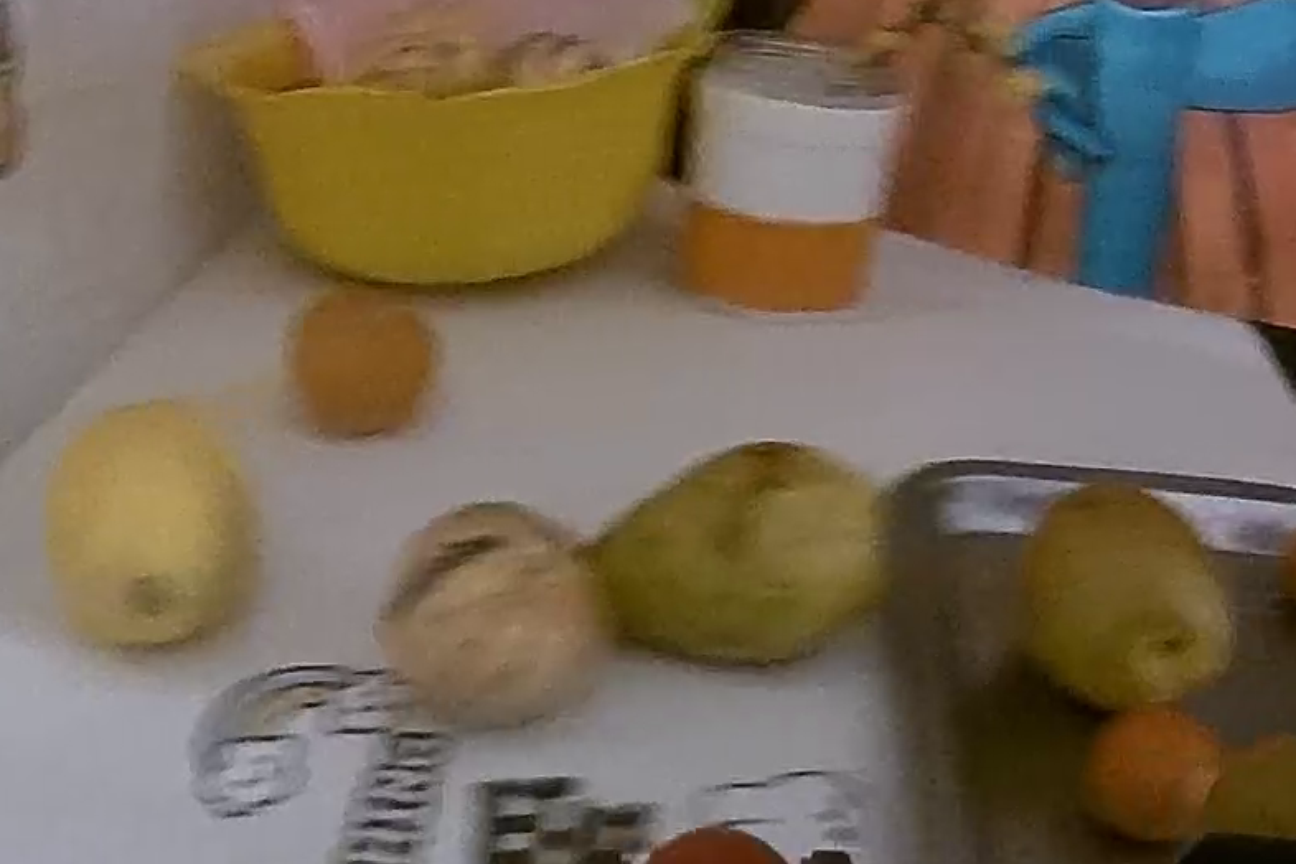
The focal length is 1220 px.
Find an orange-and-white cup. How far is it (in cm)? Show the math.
Location: (788, 160)
Opposite edges: (688, 161), (887, 192)
Size in pixels = √((887 - 688)² + (192 - 161)²) = 201 px
Real size ≈ 7.9 cm
Depth = focal length × real size / size in pixels = 1220 × 7.9 / 201 = 48.0 cm
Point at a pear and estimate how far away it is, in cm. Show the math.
Location: (762, 548)
Opposite edges: (596, 554), (882, 554)
Size in pixels = 882 - 596 = 286 px
Real size ≈ 6.7 cm
Depth = focal length × real size / size in pixels = 1220 × 6.7 / 286 = 28.6 cm
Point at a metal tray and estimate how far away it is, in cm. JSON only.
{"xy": [1009, 845], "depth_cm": 25.6}
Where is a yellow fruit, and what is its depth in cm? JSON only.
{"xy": [147, 518], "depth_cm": 25.0}
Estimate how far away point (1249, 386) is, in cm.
49.9
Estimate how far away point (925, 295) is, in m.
0.527
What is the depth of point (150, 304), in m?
0.432
